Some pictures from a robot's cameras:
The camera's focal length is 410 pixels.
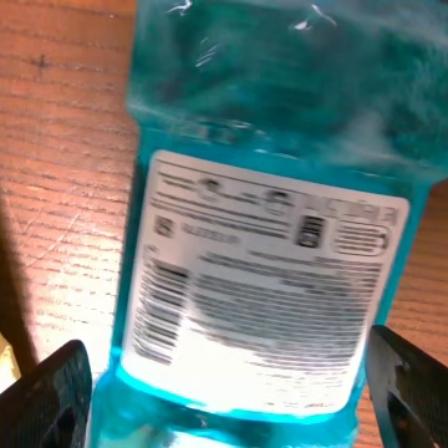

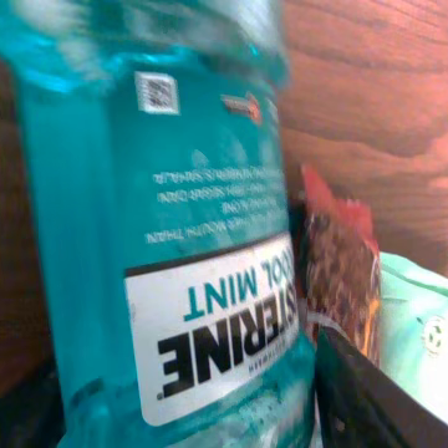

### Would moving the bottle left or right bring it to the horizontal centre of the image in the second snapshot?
right

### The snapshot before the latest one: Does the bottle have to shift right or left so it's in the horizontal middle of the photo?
left

